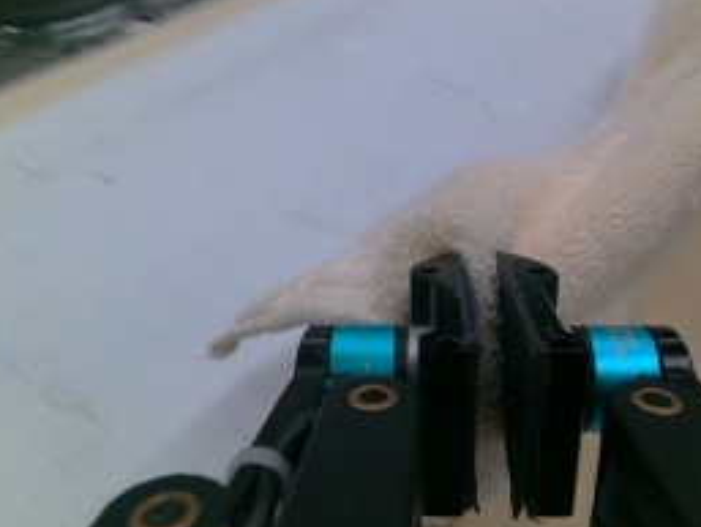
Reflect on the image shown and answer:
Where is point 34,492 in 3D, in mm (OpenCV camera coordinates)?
(-105, 77, 210)

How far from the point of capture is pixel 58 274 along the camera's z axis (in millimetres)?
282

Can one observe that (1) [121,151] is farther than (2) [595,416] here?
Yes

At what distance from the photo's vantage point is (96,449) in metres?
0.220

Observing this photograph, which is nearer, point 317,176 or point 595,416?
point 595,416

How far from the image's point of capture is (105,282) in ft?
0.907

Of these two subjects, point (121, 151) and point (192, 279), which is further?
point (121, 151)

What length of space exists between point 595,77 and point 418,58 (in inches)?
4.66

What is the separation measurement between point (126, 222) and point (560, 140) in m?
0.235

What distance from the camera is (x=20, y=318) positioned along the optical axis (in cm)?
26.6

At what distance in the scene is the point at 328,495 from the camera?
55 millimetres

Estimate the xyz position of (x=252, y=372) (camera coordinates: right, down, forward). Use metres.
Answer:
(-0.037, 0.043, 0.236)

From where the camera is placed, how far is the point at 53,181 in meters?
0.331

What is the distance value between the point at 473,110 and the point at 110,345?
0.236 m

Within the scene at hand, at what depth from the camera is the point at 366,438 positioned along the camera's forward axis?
0.206 feet

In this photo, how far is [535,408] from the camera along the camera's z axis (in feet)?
0.254

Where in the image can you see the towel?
(688, 126)

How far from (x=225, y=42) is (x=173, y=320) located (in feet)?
0.822
